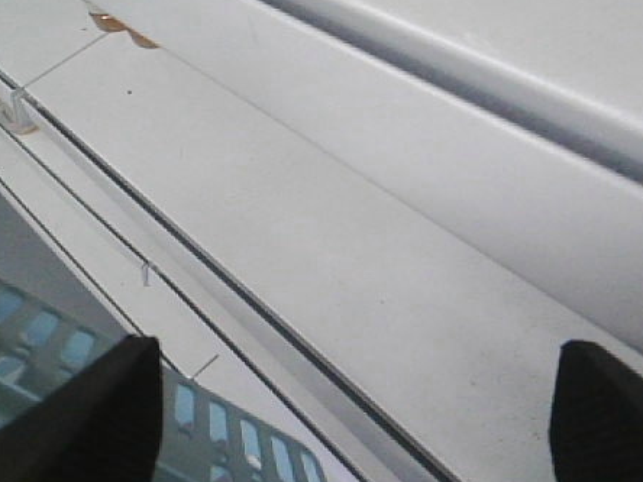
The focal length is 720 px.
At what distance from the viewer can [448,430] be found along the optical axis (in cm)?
40.4

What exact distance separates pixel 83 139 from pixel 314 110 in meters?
0.51

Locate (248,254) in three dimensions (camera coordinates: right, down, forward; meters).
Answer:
(-0.053, 0.010, 0.526)

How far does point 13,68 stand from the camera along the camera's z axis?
70.9 centimetres

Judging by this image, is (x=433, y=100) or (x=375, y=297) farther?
(x=375, y=297)

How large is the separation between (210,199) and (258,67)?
0.40 metres

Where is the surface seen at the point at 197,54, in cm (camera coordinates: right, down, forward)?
(-3.4, -5.2, 20.1)

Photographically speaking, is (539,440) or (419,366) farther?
(419,366)

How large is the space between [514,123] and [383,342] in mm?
333

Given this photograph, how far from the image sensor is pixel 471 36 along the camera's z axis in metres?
0.13

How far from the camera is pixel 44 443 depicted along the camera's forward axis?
0.09 m

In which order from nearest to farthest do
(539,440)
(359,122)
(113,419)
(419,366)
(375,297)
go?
(113,419) < (359,122) < (539,440) < (419,366) < (375,297)

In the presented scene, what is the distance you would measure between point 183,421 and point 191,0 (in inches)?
5.88

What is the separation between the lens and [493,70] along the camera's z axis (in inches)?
5.02

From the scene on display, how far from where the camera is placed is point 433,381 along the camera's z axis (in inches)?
16.70

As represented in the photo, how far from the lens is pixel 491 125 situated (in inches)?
4.94

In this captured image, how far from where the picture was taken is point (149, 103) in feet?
2.12

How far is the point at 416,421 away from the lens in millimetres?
414

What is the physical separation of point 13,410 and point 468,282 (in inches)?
13.40

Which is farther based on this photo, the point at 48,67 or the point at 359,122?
the point at 48,67

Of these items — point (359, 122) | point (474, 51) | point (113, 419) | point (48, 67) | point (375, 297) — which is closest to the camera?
point (113, 419)

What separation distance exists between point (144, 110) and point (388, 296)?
1.004 ft

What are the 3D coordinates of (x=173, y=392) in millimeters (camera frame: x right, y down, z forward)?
(-46, 47, 229)
